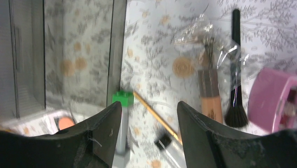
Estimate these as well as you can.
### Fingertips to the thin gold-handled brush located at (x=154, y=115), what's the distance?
About 15.4 cm.

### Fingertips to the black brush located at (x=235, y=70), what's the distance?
About 17.7 cm.

